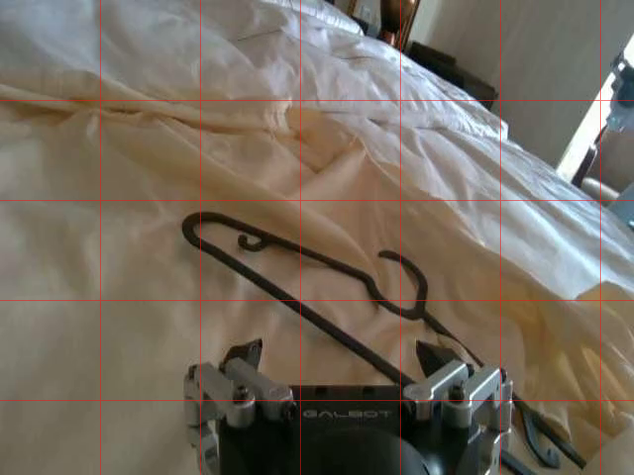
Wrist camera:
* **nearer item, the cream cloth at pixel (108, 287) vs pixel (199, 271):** the cream cloth at pixel (108, 287)
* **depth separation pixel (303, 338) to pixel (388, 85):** 56.6 cm
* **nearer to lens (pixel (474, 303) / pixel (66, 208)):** pixel (66, 208)
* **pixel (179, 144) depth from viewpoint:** 33.0 cm
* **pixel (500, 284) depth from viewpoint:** 35.0 cm
